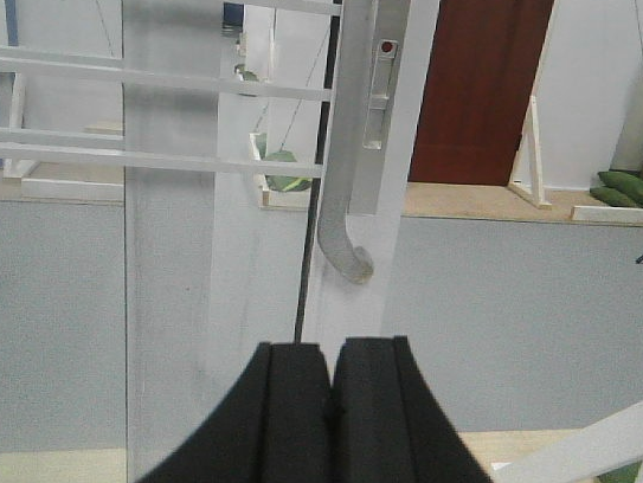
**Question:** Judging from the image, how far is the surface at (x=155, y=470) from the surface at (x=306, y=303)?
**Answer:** 46.0 cm

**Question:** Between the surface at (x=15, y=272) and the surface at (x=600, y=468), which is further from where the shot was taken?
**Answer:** the surface at (x=600, y=468)

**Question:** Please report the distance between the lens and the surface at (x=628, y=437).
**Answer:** 91.6 cm

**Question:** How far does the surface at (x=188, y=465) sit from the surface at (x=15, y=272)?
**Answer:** 51.3 cm

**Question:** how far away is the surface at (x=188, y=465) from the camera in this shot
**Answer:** 8.0 cm

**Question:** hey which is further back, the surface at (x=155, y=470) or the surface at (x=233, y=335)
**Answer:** the surface at (x=233, y=335)

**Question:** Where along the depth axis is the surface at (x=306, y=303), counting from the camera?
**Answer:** 54.1 cm

